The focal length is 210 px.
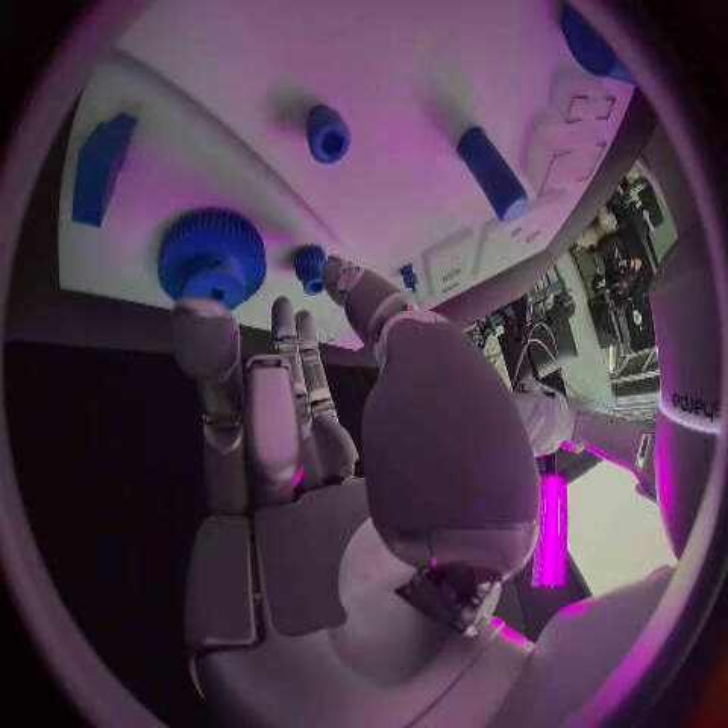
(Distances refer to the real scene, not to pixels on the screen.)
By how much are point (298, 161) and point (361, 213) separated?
0.049 meters

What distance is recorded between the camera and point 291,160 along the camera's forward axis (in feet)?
0.199

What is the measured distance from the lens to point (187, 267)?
0.072m

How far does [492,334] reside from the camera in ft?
4.085

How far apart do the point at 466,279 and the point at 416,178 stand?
19.8cm

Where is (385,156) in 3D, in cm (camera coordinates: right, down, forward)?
(1.2, -7.4, 7.3)

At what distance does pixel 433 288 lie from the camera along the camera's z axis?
9.41 inches

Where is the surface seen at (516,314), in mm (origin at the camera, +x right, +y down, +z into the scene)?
(688, -171, 724)

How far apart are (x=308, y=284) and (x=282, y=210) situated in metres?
0.039

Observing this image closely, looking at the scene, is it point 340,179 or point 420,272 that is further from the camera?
point 420,272

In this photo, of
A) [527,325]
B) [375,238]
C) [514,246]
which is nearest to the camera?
[375,238]

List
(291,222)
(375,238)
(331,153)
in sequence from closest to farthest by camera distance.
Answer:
(331,153) < (291,222) < (375,238)

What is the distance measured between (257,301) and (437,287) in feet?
0.661

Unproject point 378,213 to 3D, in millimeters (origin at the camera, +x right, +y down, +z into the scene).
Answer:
(12, -71, 108)

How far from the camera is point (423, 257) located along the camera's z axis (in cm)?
17.7

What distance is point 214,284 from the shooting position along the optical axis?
83mm

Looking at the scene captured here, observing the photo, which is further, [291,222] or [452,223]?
[452,223]

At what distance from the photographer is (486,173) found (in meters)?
0.065

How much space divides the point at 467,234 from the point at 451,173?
83 mm

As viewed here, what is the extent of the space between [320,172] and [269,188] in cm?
2.6

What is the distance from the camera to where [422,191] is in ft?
0.320

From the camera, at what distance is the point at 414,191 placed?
9.6 centimetres

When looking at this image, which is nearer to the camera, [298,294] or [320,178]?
[320,178]
